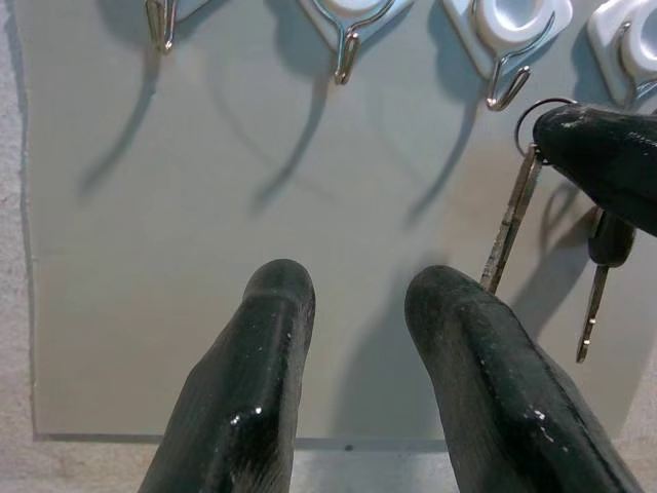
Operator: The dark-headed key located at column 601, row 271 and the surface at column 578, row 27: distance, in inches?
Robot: 4.0
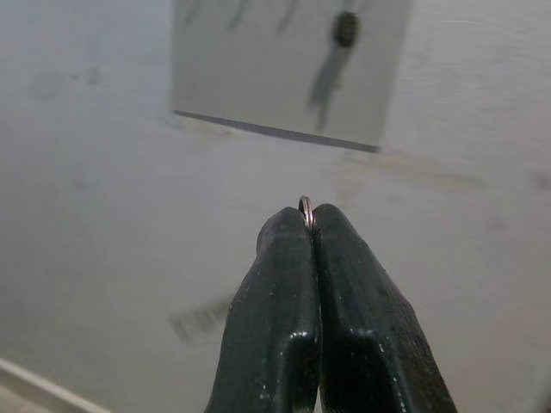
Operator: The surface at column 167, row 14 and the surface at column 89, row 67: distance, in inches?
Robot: 6.1
